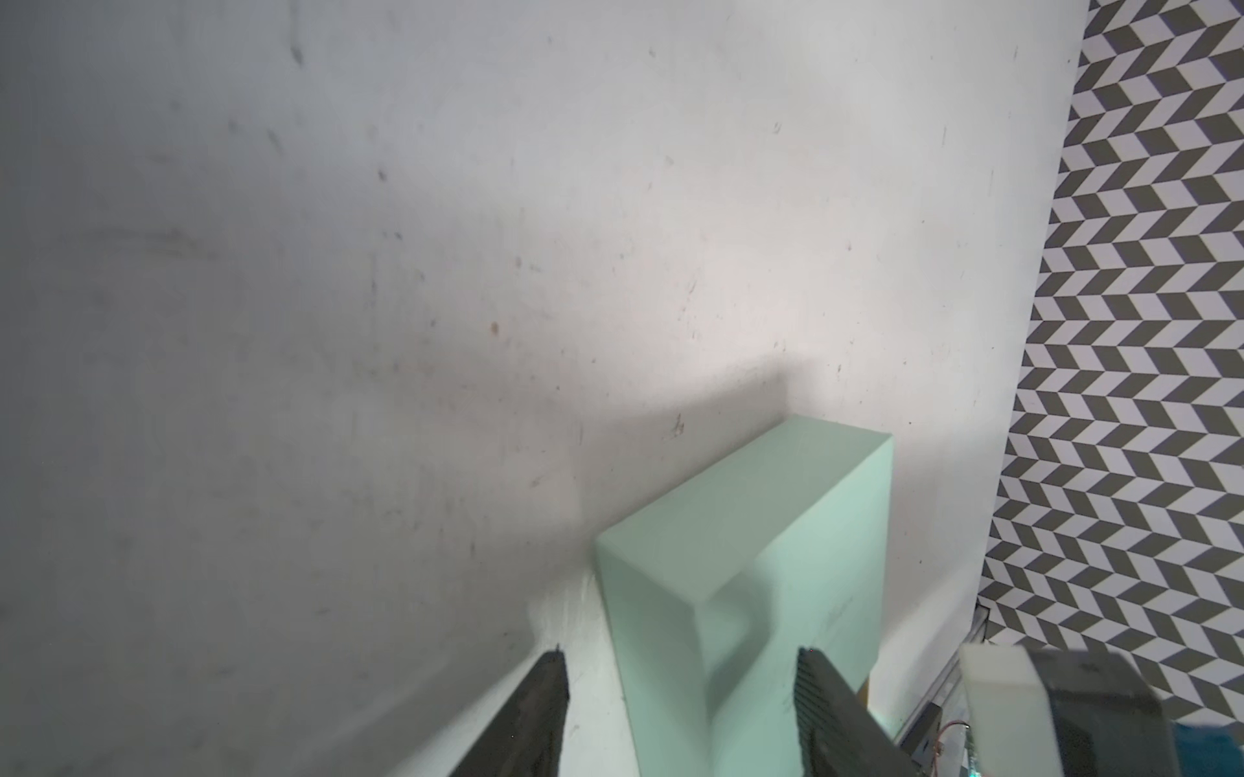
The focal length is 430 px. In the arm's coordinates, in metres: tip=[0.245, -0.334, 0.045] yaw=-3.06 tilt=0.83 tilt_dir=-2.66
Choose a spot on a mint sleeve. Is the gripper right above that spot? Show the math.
Mint sleeve: pixel (741, 539)
Going straight down, the gripper lands at: (649, 655)
Error right in the image ~ 0.016 m
Error up in the image ~ 0.024 m
Image right, in the arm's axes = (cos(yaw), sin(yaw)) = (cos(-3.06), sin(-3.06)) = (-0.997, -0.082)
Image up, in the arm's axes = (-sin(yaw), cos(yaw)) = (0.082, -0.997)
Move = error right * image right + error up * image up = 0.016 * (-0.997, -0.082) + 0.024 * (0.082, -0.997) = (-0.014, -0.025) m
New position = tip + move = (0.245, -0.334) + (-0.014, -0.025) = (0.231, -0.359) m
Distance to move = sqrt((-0.014)**2 + (-0.025)**2) = 0.029 m
Lined up (within 0.02 m)? 0.029 >= 0.02, so no
